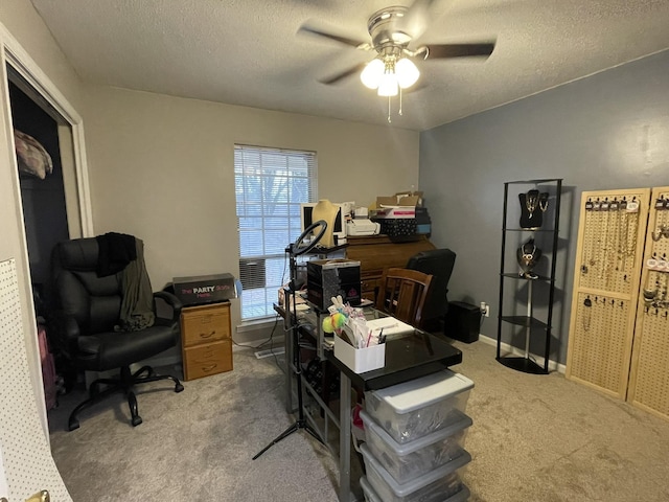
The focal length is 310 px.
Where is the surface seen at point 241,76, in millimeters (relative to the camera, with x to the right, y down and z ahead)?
(-705, -1326, 2385)

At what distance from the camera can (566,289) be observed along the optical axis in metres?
2.66

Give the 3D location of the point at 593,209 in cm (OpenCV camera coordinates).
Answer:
(196, -31, 238)

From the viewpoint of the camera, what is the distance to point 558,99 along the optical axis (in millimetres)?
2602

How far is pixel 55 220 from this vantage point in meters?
2.44

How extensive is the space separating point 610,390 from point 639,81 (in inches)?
87.6

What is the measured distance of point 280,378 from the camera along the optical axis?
2.65 meters

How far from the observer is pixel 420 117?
344 cm

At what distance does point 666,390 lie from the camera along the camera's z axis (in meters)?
2.05

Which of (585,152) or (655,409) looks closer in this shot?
(655,409)

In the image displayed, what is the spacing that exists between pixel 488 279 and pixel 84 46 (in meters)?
3.81

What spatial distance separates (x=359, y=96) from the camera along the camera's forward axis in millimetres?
2787

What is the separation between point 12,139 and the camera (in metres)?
1.35

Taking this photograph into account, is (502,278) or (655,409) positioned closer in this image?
(655,409)

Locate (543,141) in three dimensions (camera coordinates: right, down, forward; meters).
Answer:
(1.83, -0.96, 2.74)

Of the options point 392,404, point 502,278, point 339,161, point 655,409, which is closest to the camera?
point 392,404

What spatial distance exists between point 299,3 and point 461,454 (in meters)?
2.22

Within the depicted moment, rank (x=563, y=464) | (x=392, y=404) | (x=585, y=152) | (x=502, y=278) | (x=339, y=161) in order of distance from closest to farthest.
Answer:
(x=392, y=404) → (x=563, y=464) → (x=585, y=152) → (x=502, y=278) → (x=339, y=161)

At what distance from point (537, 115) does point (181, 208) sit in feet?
10.8

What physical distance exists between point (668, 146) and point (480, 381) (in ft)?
6.87

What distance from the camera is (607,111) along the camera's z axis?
234cm

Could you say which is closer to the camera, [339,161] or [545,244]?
[545,244]

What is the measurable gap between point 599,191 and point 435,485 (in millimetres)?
2349
